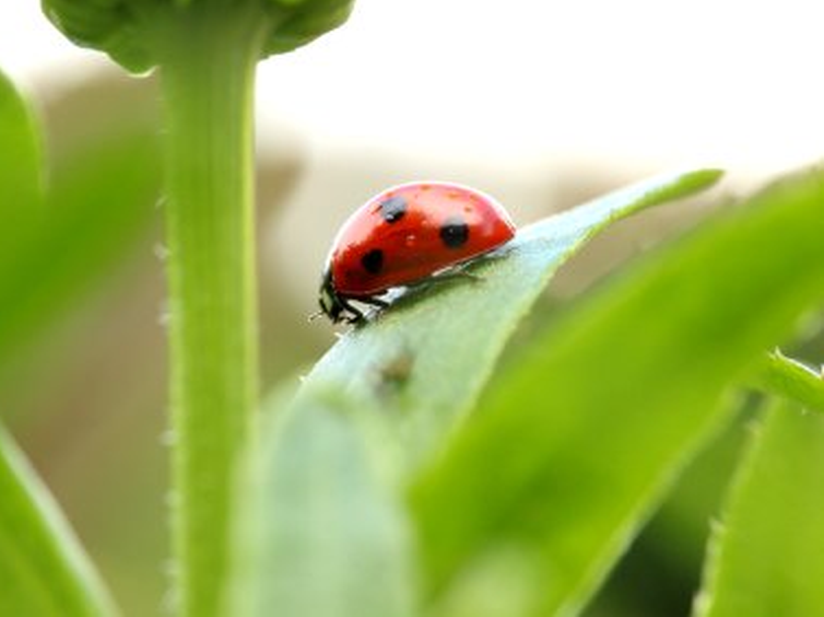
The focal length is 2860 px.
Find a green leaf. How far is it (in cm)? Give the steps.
Location: (468, 320)
Endpoints: (363, 403), (713, 171)
Span in pixels = sqrt((713 - 363)^2 + (403 - 171)^2) = 420 px
Actual span ≈ 1.4 cm
Depth = focal length * actual span / span in pixels = 2860 * 1.4 / 420 = 9.5 cm
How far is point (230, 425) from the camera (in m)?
0.093
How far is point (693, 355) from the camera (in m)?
0.077
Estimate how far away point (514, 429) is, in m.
0.077
